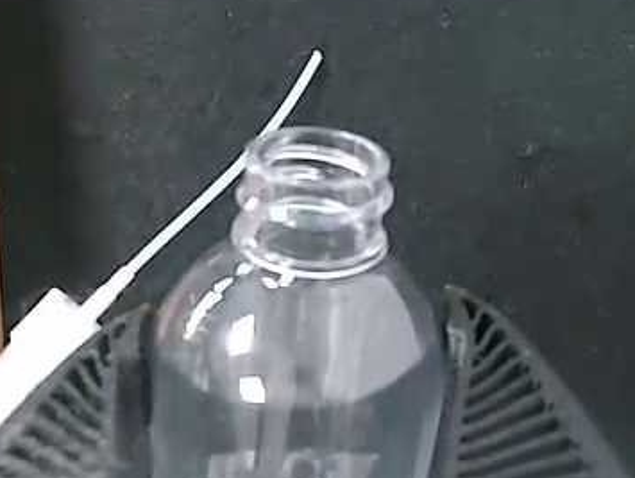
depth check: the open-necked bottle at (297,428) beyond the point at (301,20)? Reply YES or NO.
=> NO.
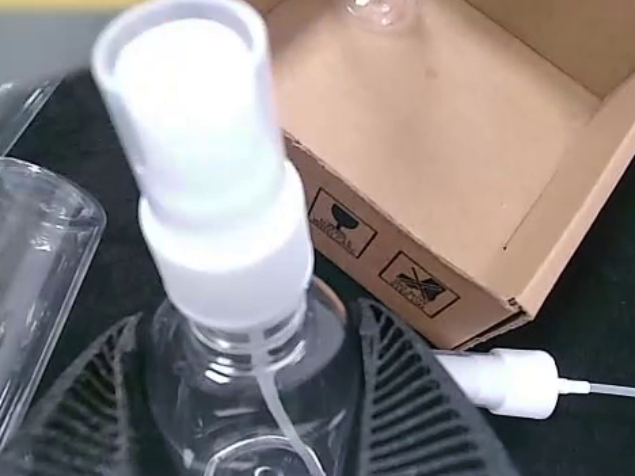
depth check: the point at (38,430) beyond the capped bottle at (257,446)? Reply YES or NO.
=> NO.
